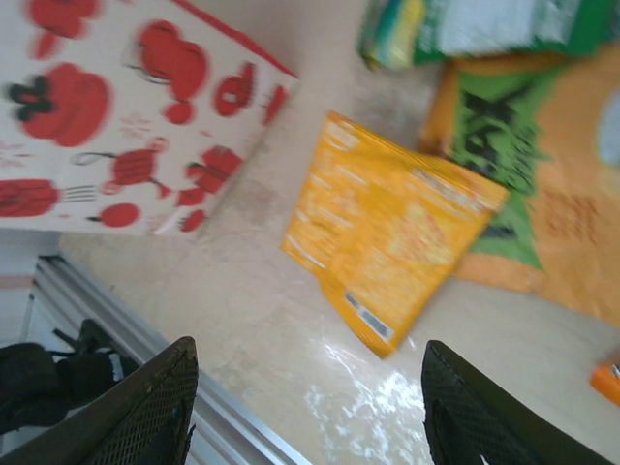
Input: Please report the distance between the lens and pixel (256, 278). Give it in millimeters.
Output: 382
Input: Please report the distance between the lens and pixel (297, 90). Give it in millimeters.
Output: 366
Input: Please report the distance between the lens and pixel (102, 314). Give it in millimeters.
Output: 552
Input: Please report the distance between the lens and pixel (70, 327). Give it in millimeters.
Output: 604
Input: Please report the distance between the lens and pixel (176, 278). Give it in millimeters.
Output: 454
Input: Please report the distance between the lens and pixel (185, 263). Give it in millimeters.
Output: 446
